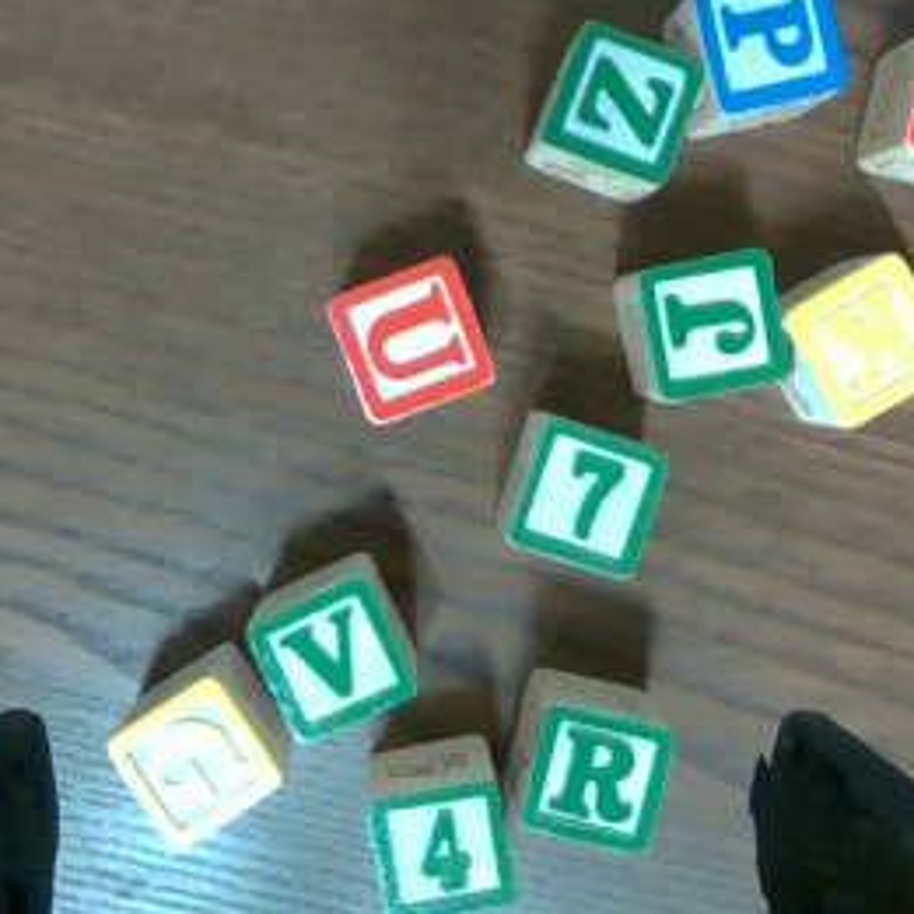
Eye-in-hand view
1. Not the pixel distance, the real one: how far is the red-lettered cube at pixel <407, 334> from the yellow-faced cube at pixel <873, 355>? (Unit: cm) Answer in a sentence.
A string stretched from the red-lettered cube at pixel <407, 334> to the yellow-faced cube at pixel <873, 355> would measure 10.4 cm.
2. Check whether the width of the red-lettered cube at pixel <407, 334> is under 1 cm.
no
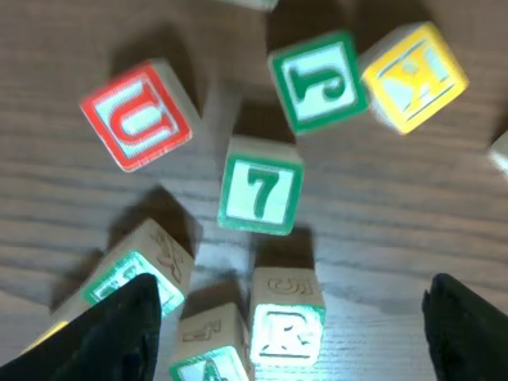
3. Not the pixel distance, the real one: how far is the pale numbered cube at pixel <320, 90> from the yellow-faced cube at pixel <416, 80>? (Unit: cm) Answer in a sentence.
A string stretched from the pale numbered cube at pixel <320, 90> to the yellow-faced cube at pixel <416, 80> would measure 3.6 cm.
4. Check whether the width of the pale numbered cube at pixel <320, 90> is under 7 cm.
yes
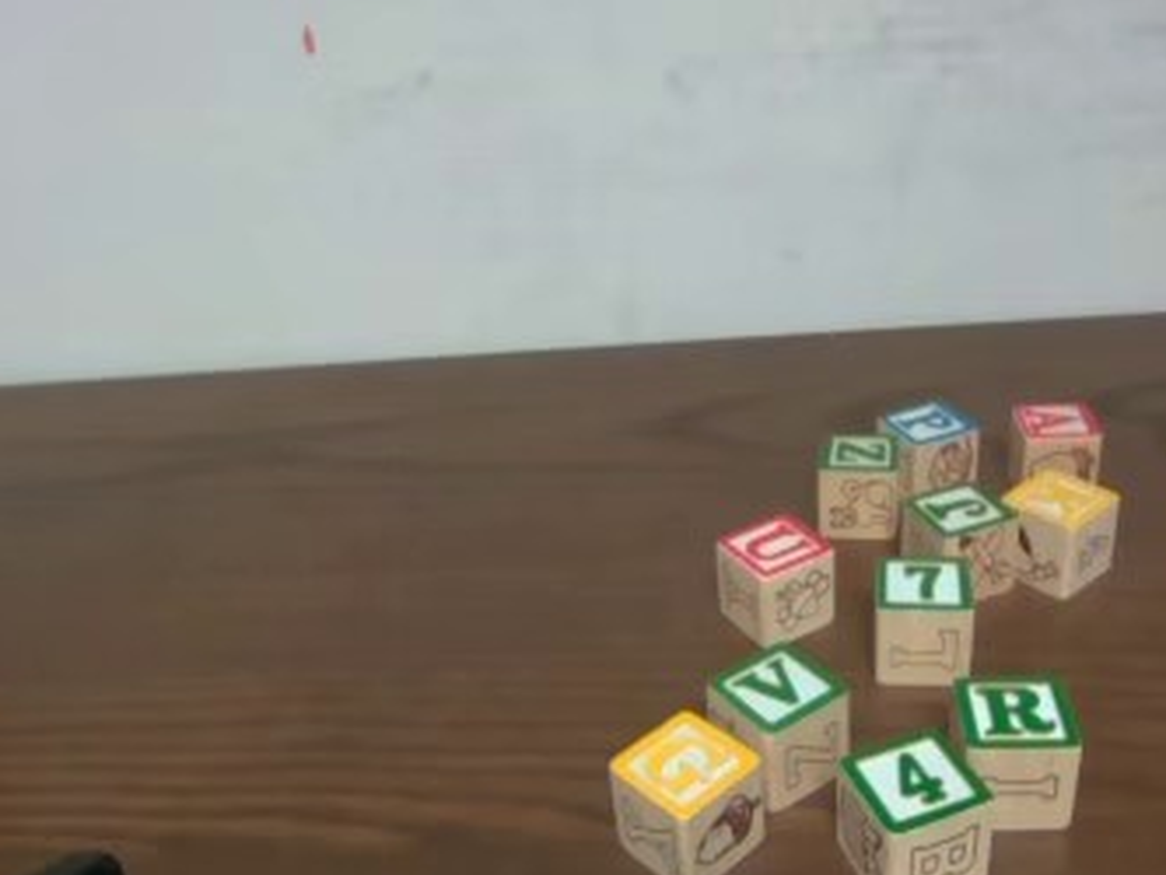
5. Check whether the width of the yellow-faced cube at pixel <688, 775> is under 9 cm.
yes
